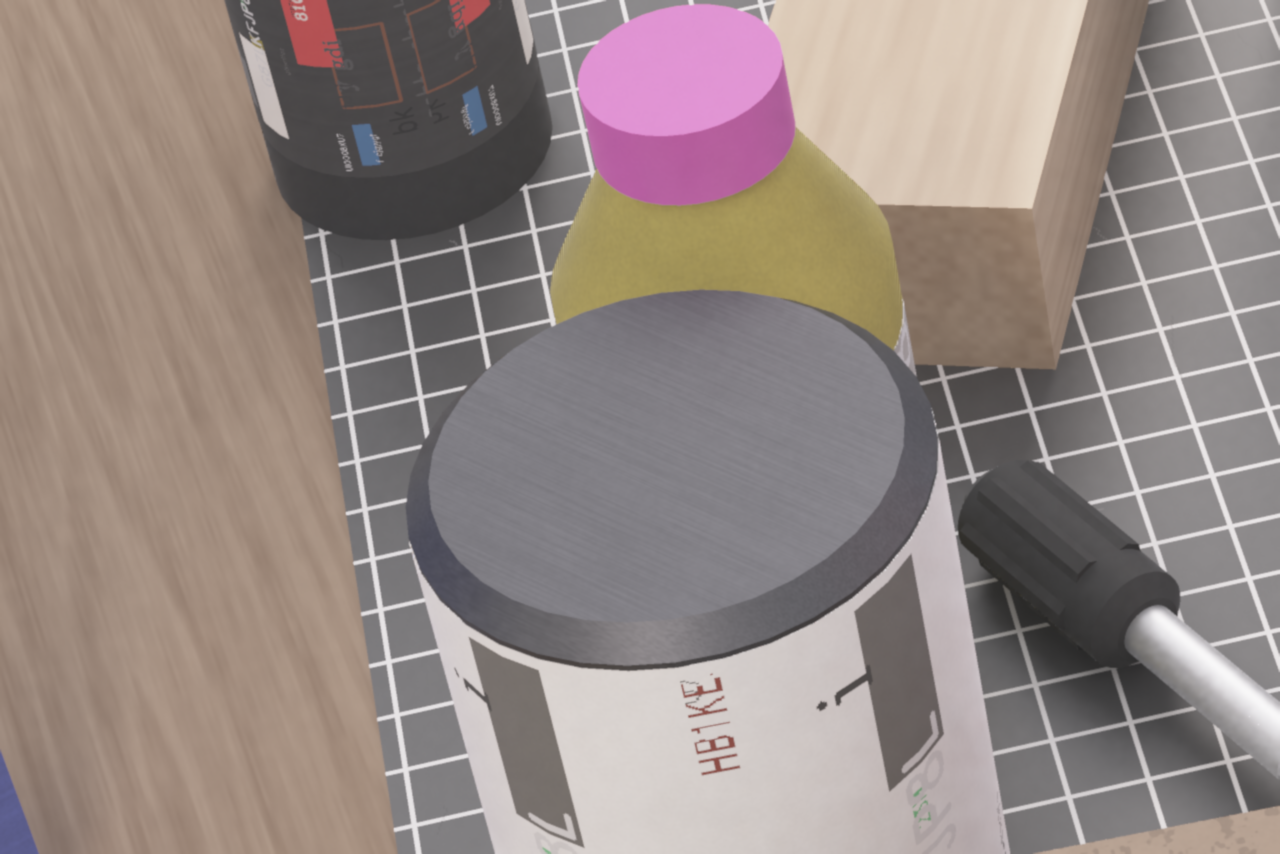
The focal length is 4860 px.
the screwdriver at (x=1107, y=596) depth (from camera)	76 cm
estimated depth of the spot at pixel (x=777, y=666)	64 cm
the screwdriver at (x=1107, y=596) / the spot at pixel (x=1164, y=75) distance	15 cm
distance from camera to the spot at pixel (x=744, y=842)	66 cm
straight-line distance the spot at pixel (x=777, y=666) to the spot at pixel (x=744, y=842)	3 cm
the spot at pixel (x=393, y=208) depth value	88 cm
measured depth of the spot at pixel (x=1164, y=75)	88 cm
